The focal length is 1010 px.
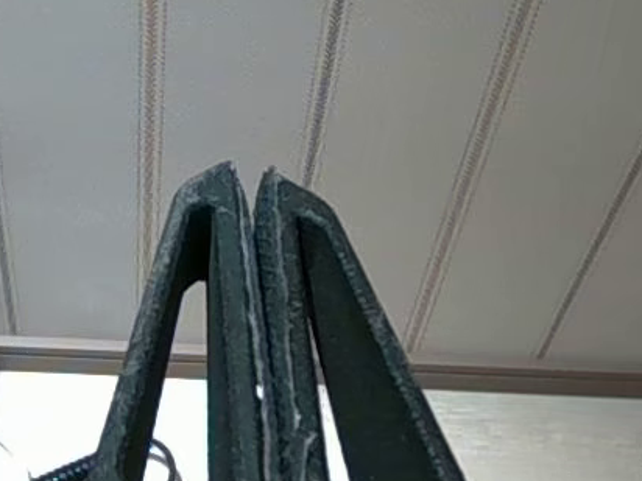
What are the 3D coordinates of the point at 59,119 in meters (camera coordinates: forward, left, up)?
(0.687, 0.185, 0.085)

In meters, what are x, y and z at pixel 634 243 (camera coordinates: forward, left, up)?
(0.834, -0.240, -0.003)

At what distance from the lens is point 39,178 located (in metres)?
0.73

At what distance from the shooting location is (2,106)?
2.206 ft

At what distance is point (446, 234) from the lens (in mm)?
812

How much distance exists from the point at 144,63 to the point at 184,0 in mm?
55

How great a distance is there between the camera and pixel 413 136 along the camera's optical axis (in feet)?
2.40

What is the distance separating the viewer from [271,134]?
71.5cm

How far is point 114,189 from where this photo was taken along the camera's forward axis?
0.74 m

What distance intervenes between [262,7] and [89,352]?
1.280 ft

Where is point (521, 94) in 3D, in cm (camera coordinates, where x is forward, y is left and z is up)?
(71.2, -13.1, 9.9)

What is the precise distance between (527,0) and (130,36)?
251 millimetres

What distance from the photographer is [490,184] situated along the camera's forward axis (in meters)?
0.77

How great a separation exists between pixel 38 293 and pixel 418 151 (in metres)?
0.34

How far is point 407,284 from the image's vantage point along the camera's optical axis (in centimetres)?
85.1

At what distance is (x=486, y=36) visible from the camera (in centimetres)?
67.1
